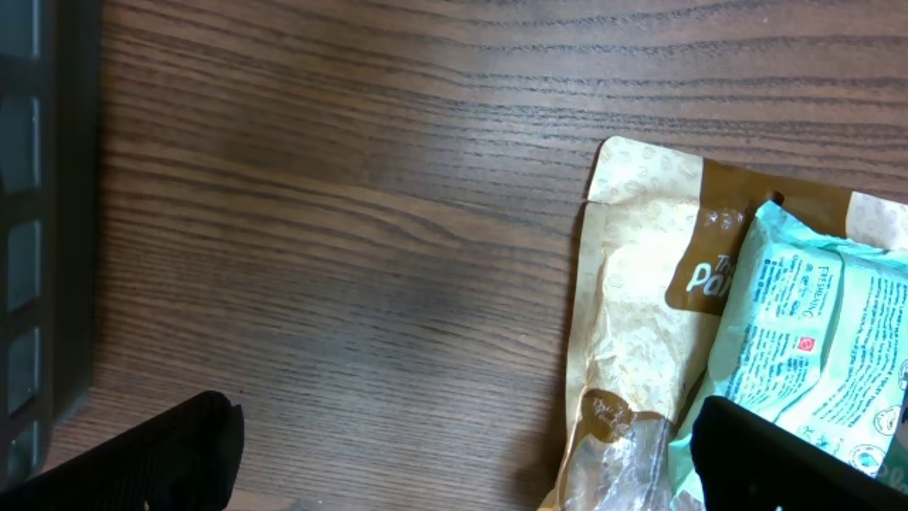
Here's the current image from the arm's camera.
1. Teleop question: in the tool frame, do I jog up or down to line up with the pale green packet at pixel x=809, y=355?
down
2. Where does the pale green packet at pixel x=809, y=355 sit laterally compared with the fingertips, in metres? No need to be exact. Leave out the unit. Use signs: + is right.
+0.14
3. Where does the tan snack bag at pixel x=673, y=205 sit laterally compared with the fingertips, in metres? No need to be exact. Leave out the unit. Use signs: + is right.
+0.09
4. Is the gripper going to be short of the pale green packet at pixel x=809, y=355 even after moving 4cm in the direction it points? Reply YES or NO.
YES
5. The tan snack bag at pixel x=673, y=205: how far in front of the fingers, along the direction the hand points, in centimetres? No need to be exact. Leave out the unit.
11
